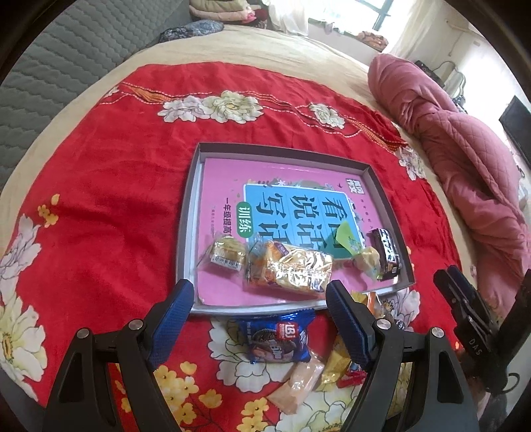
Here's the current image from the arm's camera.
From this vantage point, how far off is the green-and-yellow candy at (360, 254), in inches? ~9.2 inches.
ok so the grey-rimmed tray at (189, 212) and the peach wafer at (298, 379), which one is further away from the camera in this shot The grey-rimmed tray.
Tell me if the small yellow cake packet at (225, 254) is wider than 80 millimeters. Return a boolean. False
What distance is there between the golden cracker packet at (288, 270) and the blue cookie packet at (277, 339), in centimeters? ~6.9 centimeters.
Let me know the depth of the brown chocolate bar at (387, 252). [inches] ~9.9 inches.
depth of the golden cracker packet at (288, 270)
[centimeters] ~20.0 centimeters.
